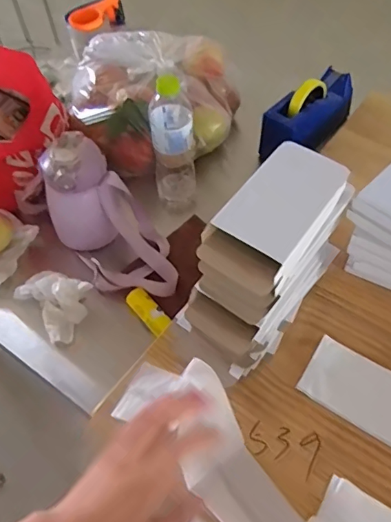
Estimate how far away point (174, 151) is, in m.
0.739
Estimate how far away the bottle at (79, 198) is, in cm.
73.7
